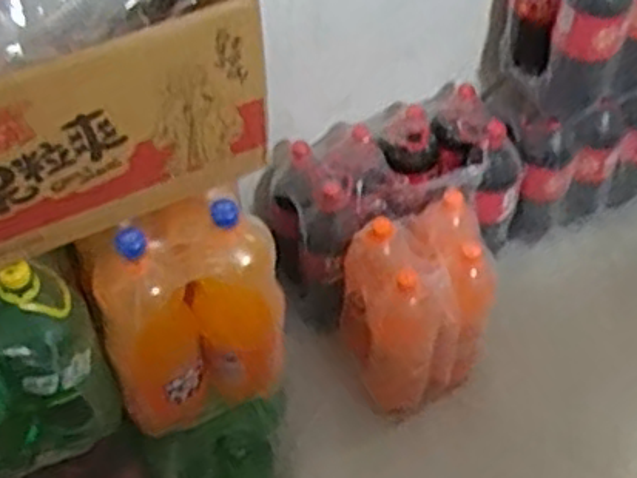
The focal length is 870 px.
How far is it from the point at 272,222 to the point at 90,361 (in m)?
0.625

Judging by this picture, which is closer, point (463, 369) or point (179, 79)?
point (179, 79)

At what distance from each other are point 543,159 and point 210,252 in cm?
86.5

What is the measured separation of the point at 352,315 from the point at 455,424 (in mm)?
259

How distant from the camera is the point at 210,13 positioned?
30.23 inches

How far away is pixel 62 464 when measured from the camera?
110.0cm

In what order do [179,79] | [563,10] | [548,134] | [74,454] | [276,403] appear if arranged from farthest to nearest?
[548,134] > [563,10] > [276,403] > [74,454] > [179,79]

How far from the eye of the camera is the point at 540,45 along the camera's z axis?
1.467 meters

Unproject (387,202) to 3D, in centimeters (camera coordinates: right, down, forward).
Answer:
(12.1, -6.3, 152.1)

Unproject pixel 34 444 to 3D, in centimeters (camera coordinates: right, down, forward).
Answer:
(-34.1, 24.7, 104.3)

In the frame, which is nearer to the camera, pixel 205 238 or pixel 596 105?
pixel 205 238

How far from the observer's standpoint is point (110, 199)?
0.868 m

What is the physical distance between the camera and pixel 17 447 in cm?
103.2

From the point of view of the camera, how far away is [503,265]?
1754 millimetres

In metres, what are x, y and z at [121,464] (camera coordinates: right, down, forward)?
(-0.264, 0.302, 1.162)

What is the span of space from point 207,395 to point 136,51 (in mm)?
479

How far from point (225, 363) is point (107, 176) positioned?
30.4 cm

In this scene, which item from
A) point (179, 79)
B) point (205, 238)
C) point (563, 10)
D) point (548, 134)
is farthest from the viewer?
point (548, 134)

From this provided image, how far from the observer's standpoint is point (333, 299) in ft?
5.008

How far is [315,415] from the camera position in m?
1.527

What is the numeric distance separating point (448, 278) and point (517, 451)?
1.229ft

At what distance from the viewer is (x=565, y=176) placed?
5.373ft
